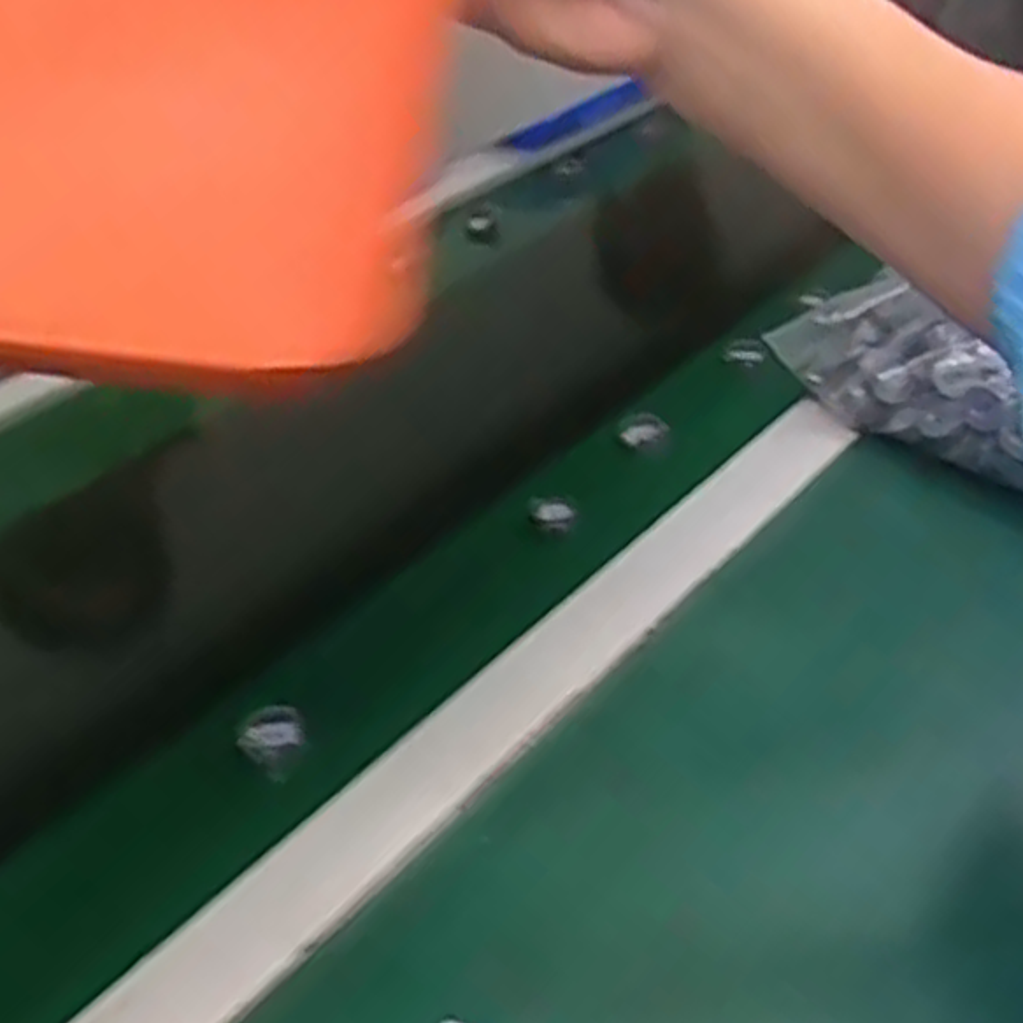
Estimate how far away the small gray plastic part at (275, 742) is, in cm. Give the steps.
Edges: (297, 709), (251, 762)
Actual size ≈ 3.4 cm
Size in pixels = √((297 − 251)² + (762 − 709)²) = 70 px
Focal length ≈ 1160 px
Distance = focal length × actual size / size in pixels = 1160 × 3.4 / 70 = 56.3 cm
